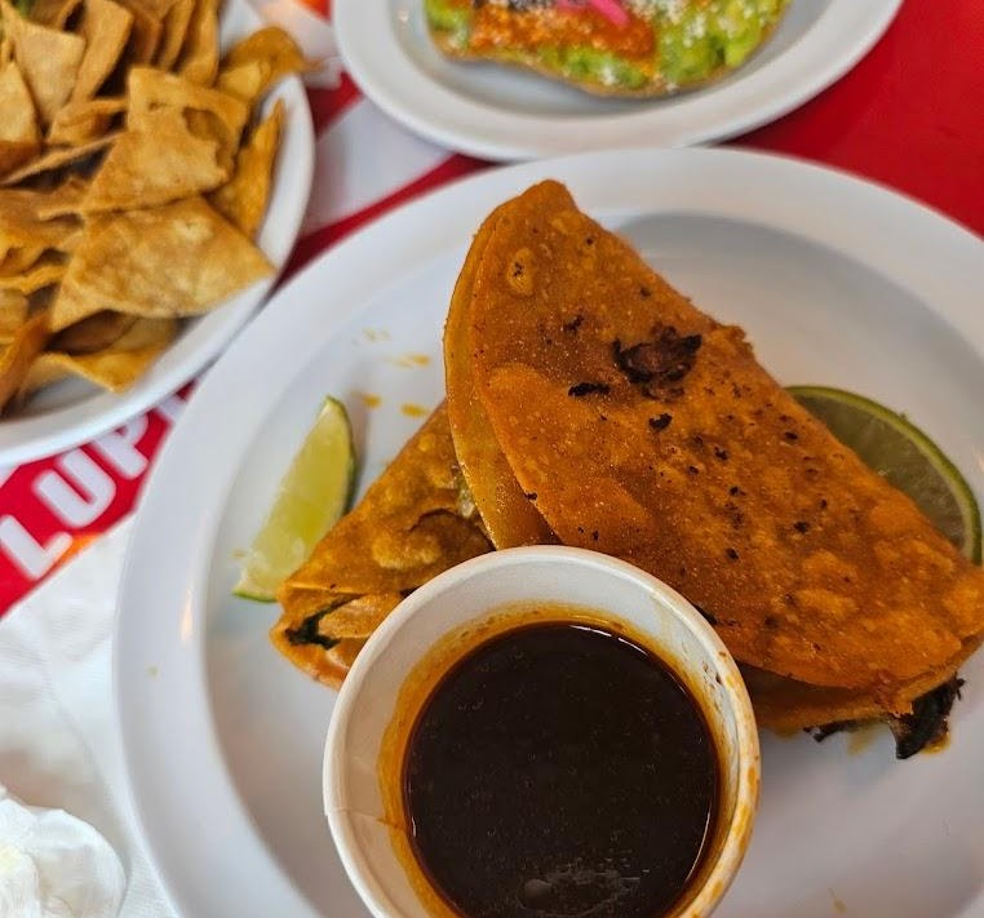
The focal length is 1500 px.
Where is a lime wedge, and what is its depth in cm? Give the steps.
Position in the image: (301, 504)
Edges: (255, 597), (348, 416)
Span in pixels = √((348 - 255)² + (597 - 416)²) = 203 px
Physical span ≈ 4.9 cm
Distance = focal length · physical span / span in pixels = 1500 · 4.9 / 203 = 36.2 cm
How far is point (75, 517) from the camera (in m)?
0.389
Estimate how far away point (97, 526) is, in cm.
38.6
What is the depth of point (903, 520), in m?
0.307
